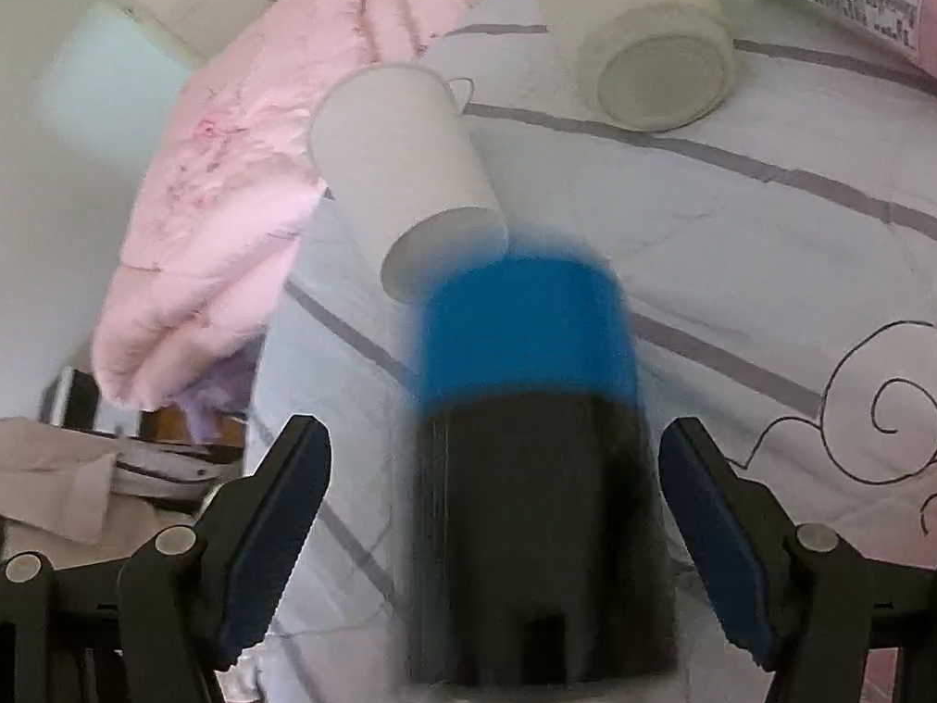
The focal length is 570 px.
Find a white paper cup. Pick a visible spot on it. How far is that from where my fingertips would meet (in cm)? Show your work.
Where the fingertips would meet: at (495, 438), depth ≈ 12.9 cm
White paper cup: at (396, 157), depth ≈ 20.9 cm
Forward = object depth - fingertip depth = 20.9 - 12.9 = 8.0 cm
Right of the fingertips ≈ -3.6 cm
Down from the fingertips ≈ -8.3 cm
Straight-line distance = √(forward² + right² + down²) = √(8.0² + (-3.6)² + (-8.3)²) = 12.1 cm
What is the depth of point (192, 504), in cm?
73.6
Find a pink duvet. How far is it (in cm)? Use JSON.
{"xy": [231, 192], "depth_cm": 81.2}
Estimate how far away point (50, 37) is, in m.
2.176
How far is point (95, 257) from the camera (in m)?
2.243
